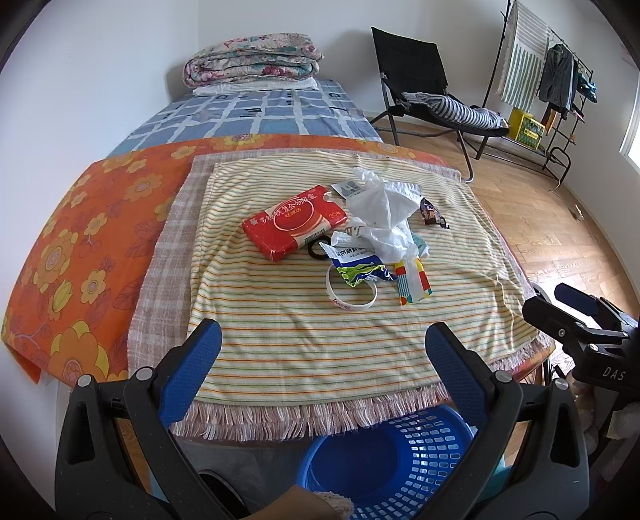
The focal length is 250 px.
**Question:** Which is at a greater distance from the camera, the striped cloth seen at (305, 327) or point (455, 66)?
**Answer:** Point (455, 66) lies farther out.

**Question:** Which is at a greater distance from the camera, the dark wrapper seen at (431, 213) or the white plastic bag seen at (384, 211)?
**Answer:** The dark wrapper lies farther out.

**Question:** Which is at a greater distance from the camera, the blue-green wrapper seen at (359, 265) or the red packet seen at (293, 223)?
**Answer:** The red packet lies farther out.

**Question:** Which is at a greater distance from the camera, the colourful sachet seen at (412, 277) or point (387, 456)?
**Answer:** Point (387, 456) lies farther out.

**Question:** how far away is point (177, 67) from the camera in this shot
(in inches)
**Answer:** 37.5 in or so.

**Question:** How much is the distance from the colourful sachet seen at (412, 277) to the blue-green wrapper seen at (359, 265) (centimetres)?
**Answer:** Close to 8.2 cm.

